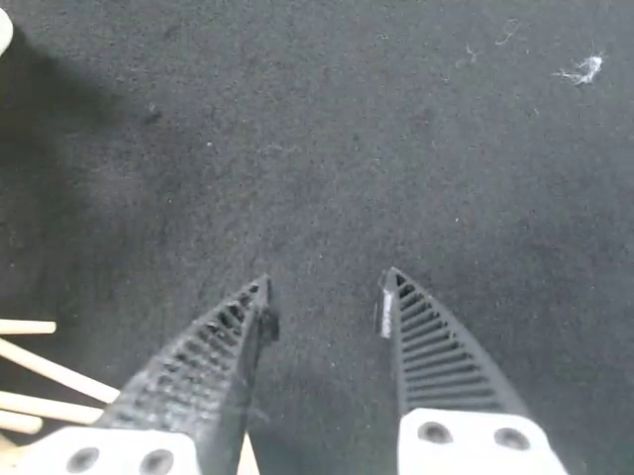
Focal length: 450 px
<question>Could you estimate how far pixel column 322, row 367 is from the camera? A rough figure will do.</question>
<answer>0.19 meters</answer>
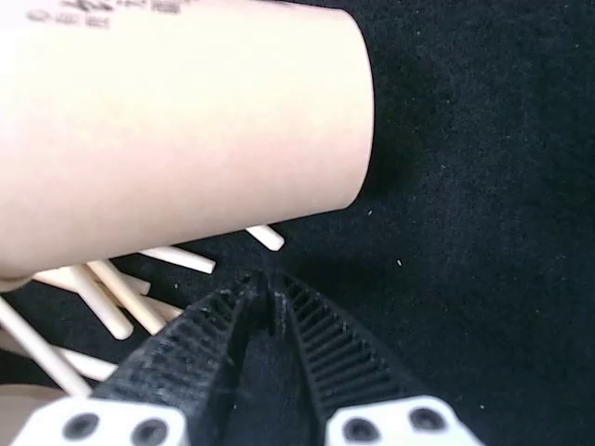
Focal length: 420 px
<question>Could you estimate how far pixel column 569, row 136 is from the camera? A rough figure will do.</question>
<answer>0.15 meters</answer>
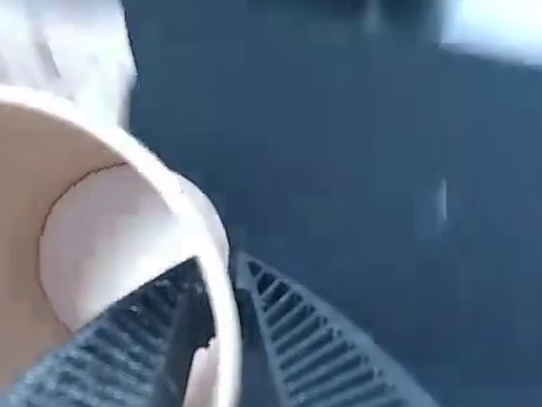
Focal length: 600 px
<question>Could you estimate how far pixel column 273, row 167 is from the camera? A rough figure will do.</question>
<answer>0.42 meters</answer>
